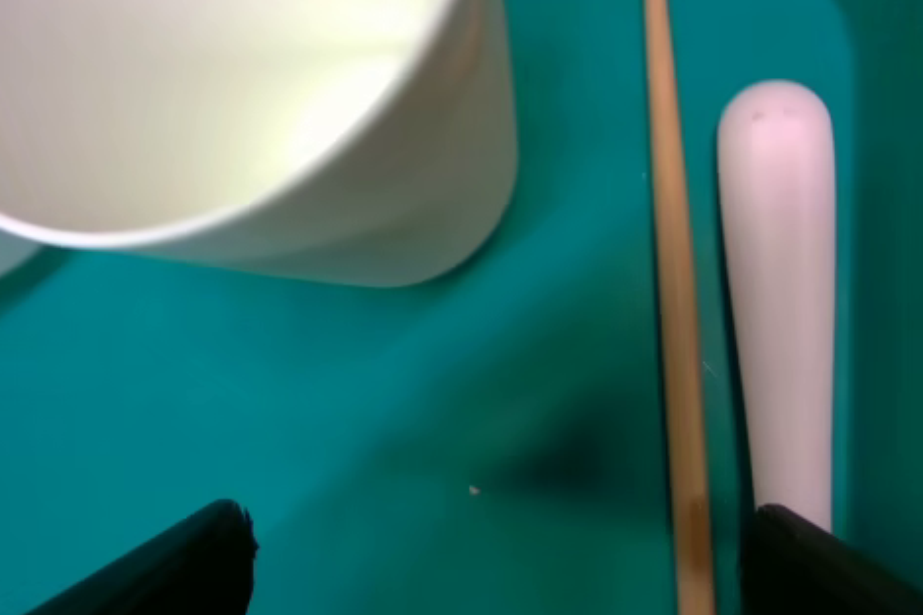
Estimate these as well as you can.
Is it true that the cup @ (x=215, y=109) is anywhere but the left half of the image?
no
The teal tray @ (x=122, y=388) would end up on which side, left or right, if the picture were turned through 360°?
left
